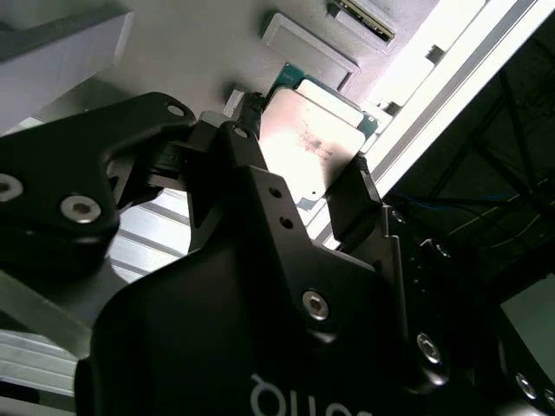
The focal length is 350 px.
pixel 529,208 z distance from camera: 128 centimeters
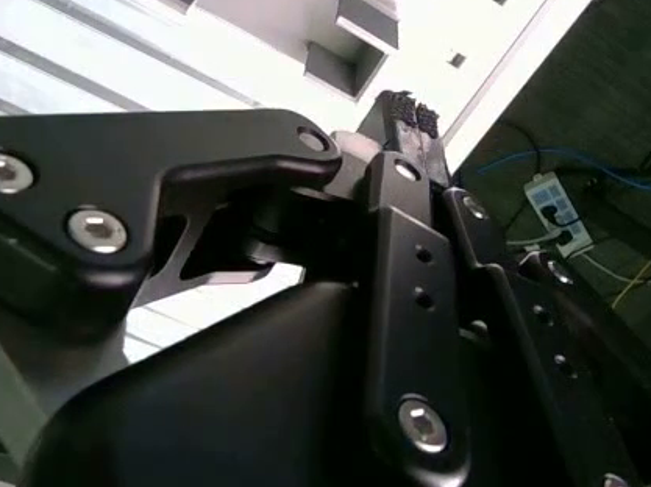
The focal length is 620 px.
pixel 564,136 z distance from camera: 124 centimeters
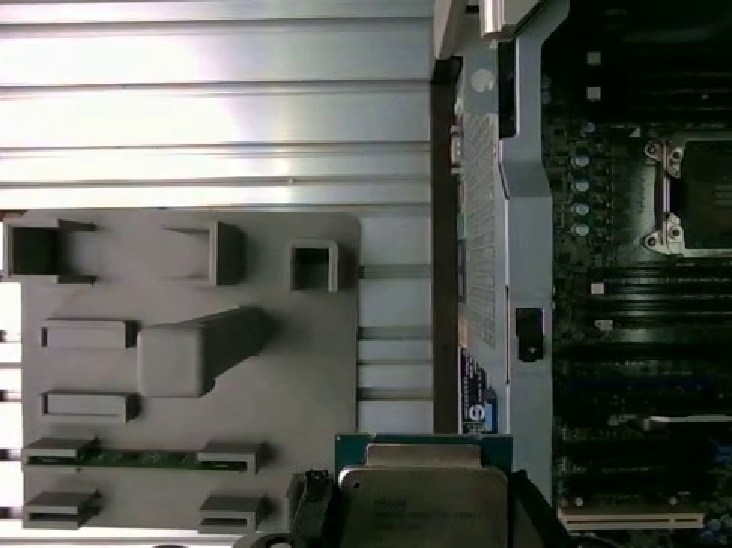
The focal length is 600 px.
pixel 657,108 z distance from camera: 36 centimeters
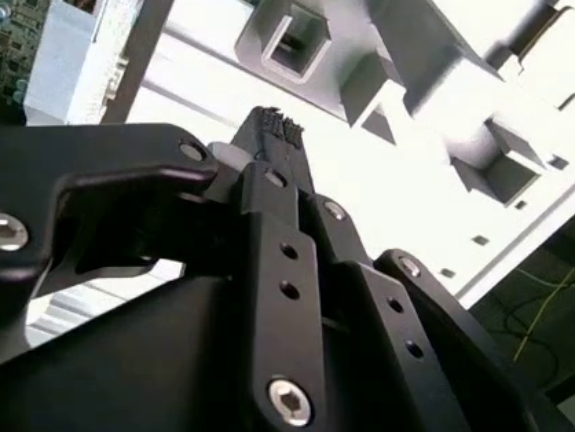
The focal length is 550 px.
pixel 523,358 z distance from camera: 176 centimeters
